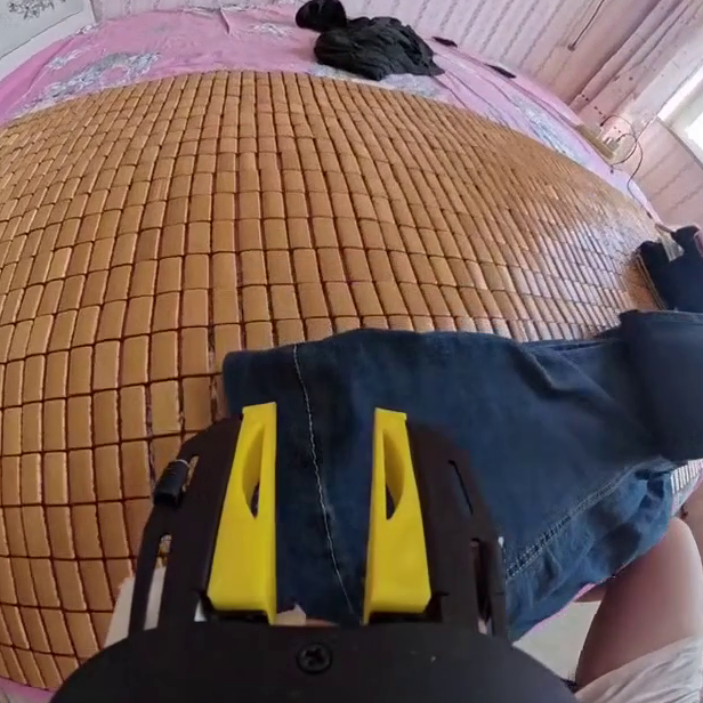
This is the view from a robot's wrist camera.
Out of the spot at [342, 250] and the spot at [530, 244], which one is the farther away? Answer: spot at [530, 244]
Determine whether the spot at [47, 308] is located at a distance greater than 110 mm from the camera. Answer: yep
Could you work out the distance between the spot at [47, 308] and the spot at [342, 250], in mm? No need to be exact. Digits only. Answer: 308
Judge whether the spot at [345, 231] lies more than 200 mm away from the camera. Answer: yep
